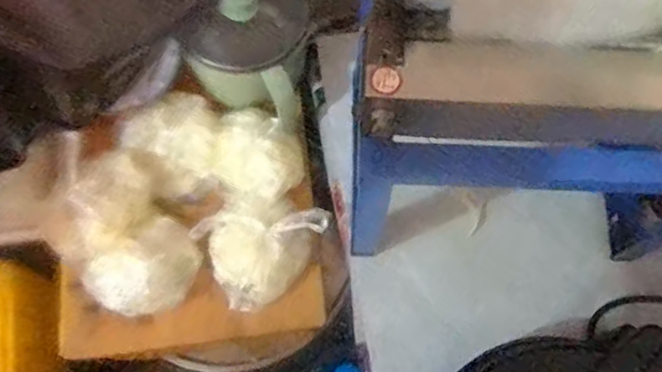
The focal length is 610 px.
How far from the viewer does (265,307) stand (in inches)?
31.28

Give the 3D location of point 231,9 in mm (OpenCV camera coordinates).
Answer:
(-119, -212, 735)

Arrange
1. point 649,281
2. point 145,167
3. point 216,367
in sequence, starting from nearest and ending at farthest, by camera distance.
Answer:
point 649,281 → point 145,167 → point 216,367

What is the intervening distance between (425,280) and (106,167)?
0.43 meters

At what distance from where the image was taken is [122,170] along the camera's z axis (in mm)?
791

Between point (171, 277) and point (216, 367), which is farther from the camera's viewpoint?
point (216, 367)

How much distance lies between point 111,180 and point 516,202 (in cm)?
51.8

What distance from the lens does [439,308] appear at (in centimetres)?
76.3

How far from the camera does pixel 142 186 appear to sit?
0.79 meters

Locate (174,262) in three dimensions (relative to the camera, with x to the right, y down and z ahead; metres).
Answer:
(-0.192, 0.094, 0.767)

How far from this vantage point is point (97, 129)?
842mm

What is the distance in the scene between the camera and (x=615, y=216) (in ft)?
2.54

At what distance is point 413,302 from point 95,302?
396 mm

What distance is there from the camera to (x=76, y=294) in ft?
2.59

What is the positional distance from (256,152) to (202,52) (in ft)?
0.47

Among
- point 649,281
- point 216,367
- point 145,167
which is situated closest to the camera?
point 649,281

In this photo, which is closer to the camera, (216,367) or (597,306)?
(597,306)

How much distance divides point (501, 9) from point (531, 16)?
1.01 inches

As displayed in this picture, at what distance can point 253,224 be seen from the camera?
2.535 ft

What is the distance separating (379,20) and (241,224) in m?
0.36

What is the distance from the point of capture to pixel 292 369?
3.675ft

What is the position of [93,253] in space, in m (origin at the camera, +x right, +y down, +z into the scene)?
(-0.291, 0.082, 0.768)

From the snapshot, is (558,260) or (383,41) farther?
(558,260)
